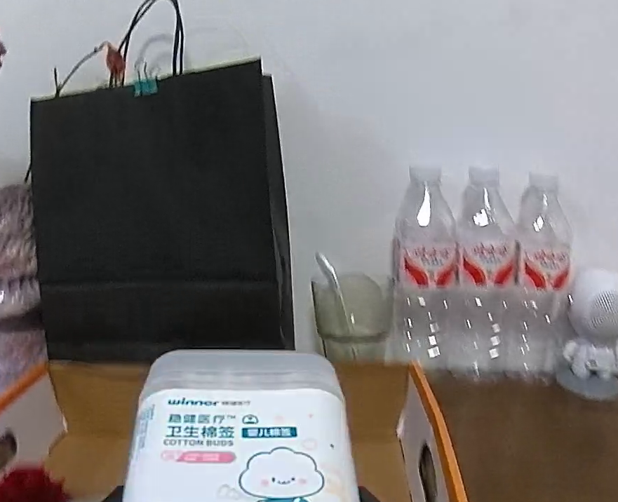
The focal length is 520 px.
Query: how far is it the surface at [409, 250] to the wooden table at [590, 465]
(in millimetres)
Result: A straight line from the surface at [409, 250] to the wooden table at [590, 465] would be 263 millimetres long.
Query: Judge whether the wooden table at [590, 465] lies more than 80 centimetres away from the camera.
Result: no
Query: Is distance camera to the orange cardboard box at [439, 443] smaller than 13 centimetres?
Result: no
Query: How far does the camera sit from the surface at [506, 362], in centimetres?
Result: The distance from the camera to the surface at [506, 362] is 53.9 centimetres.
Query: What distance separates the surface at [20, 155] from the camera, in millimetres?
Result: The z-distance from the camera to the surface at [20, 155] is 586 millimetres.
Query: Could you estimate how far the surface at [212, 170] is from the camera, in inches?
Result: The depth of the surface at [212, 170] is 18.0 inches.
